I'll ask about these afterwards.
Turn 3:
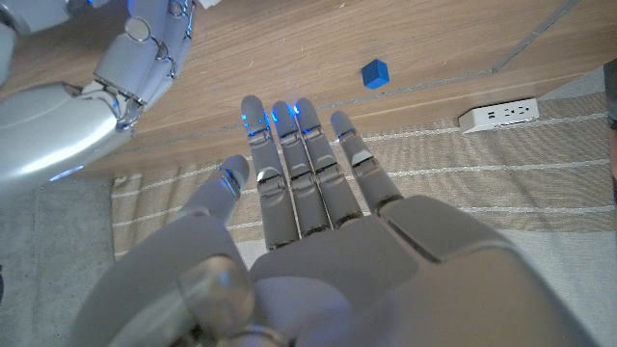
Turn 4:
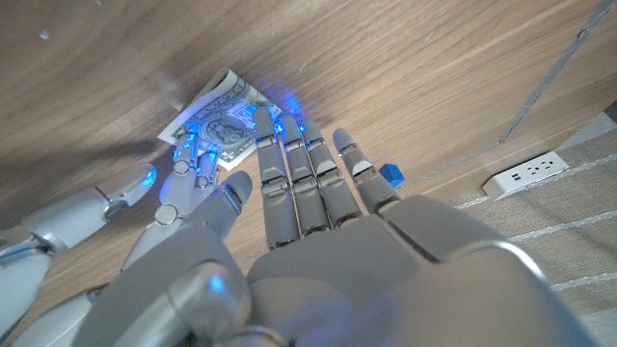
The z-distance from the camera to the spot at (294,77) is 15.3 cm.
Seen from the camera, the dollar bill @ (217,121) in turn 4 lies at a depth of 16.0 cm.
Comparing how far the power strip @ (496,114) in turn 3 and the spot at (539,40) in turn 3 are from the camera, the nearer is the spot at (539,40) in turn 3.
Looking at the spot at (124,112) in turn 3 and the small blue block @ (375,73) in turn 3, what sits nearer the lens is the spot at (124,112) in turn 3.
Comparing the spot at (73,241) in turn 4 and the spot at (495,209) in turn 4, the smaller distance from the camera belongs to the spot at (73,241) in turn 4.
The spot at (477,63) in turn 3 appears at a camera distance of 32.6 cm.
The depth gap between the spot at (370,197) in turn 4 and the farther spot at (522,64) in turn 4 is 10.9 cm.
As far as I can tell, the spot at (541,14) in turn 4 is 17.2 cm from the camera.
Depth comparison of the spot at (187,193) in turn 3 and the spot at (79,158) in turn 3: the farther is the spot at (187,193) in turn 3.
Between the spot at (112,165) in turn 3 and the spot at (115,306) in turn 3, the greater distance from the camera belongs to the spot at (112,165) in turn 3.
